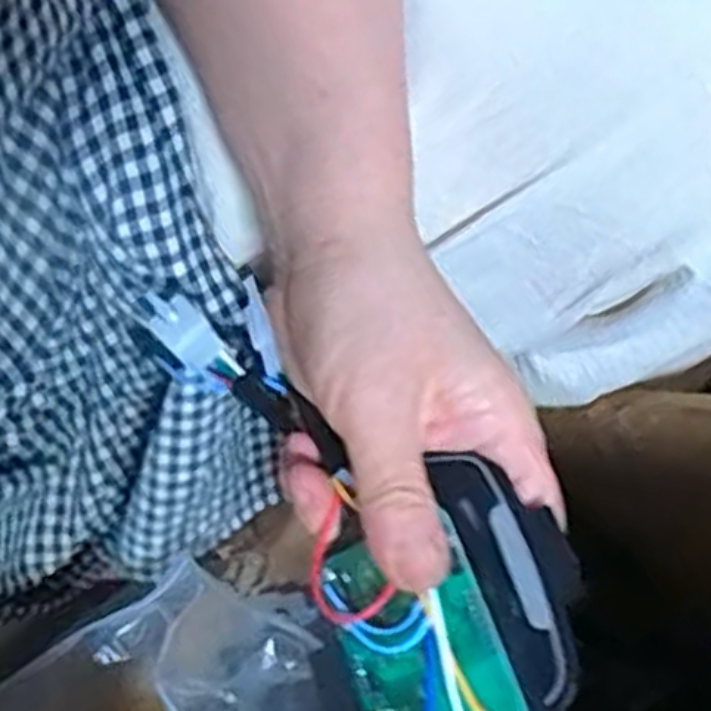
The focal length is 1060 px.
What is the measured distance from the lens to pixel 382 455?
1.002ft

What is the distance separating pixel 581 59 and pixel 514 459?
13.9 centimetres

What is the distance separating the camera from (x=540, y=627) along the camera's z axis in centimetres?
30.2

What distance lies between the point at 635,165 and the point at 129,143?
17.9cm

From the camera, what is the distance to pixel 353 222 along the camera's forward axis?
12.89 inches

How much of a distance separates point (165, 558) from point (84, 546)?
45 mm

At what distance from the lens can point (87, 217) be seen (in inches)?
15.80

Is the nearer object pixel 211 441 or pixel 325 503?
pixel 325 503

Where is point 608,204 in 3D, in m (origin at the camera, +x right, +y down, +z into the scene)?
(0.084, -0.049, 0.363)

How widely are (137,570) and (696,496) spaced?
0.31 metres

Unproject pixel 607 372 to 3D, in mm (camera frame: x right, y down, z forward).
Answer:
(103, 8, 440)

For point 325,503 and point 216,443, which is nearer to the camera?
point 325,503

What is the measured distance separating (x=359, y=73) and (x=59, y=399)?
0.22 meters

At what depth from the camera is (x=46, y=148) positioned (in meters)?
0.38

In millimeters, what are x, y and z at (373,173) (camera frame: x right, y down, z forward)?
(6, -54, 335)

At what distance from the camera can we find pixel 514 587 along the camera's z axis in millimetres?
308

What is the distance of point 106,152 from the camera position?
0.40 metres

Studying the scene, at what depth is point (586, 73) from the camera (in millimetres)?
366

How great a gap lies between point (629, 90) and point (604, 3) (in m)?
0.04

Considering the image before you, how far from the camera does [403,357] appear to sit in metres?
0.32
